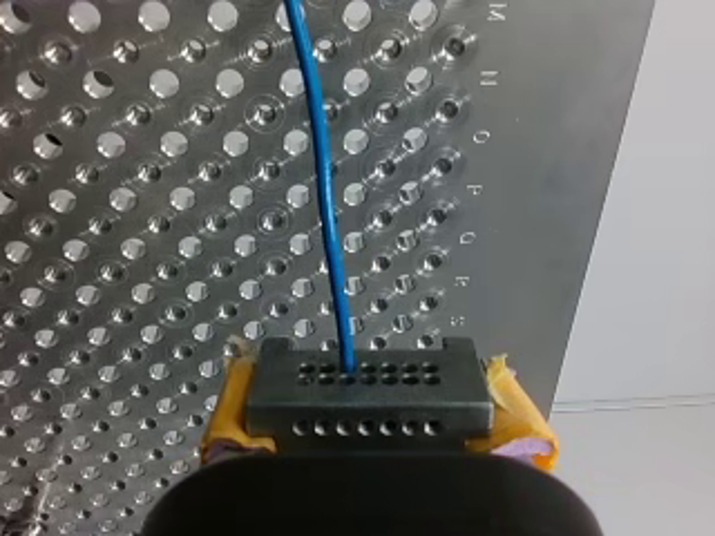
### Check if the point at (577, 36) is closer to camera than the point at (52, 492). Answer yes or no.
Yes

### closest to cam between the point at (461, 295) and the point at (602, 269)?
The point at (461, 295)

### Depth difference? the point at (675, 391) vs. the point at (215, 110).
104.4 cm

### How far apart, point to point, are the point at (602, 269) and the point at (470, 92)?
92.1 cm

